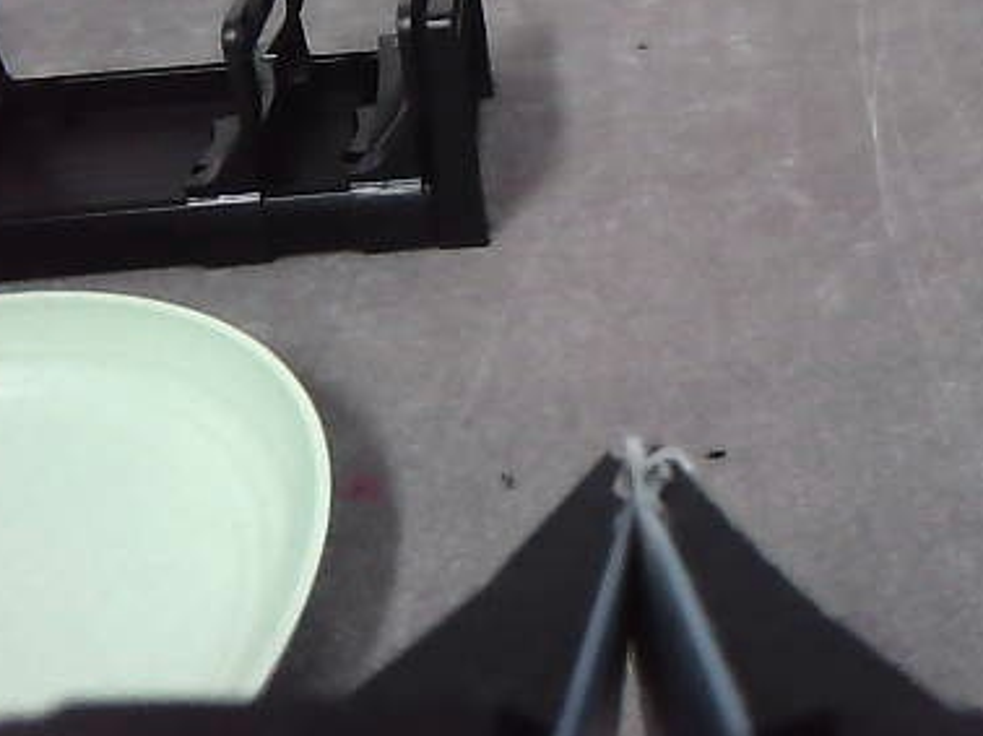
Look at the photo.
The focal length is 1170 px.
Input: In the wrist view, how should the gripper be shifted to sit in line with the plate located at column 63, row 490 in inches?
Output: Relative to where the gripper currently aims, the plate lies 5.8 inches to the left and 3.6 inches down.
Input: How far forward must the end effector still travel before its fingertips come level with the plate in inches?
Output: In the pointing direction, the distance still to close between the jaws and the plate is 5.5 inches.
